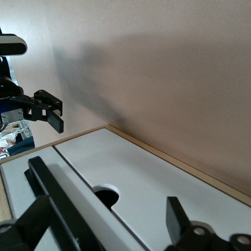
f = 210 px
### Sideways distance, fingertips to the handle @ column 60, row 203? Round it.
Left by 4 centimeters.

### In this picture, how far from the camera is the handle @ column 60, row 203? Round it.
17 centimeters.

